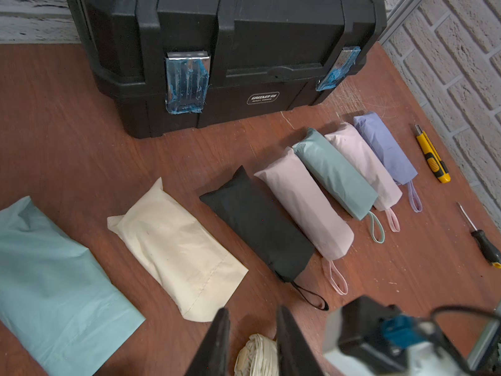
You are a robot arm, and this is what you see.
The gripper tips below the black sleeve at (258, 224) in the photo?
Yes.
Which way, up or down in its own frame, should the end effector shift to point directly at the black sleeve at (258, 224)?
Move the gripper down.
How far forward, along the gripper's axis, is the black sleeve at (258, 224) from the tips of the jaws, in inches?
The black sleeve at (258, 224) is 7.2 in ahead.
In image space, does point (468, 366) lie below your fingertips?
Yes.
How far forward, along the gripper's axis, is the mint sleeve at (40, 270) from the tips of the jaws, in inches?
The mint sleeve at (40, 270) is 3.7 in ahead.
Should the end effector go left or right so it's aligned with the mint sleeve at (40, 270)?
That's left.
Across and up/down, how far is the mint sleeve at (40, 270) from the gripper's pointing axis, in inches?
It's 8.4 in left and 2.8 in down.
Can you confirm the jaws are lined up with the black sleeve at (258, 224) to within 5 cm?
No.
